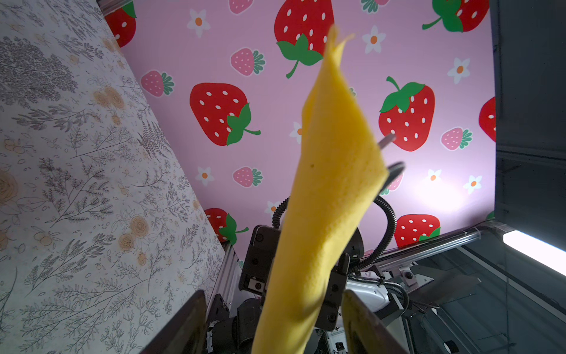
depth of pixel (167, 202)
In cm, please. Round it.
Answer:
47 centimeters
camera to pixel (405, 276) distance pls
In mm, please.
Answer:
730 millimeters
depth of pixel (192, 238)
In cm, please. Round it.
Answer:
52 centimeters
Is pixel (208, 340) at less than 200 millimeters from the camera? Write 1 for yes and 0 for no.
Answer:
0
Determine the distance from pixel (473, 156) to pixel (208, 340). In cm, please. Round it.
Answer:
90 centimeters
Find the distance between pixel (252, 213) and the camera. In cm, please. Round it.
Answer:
70 centimeters
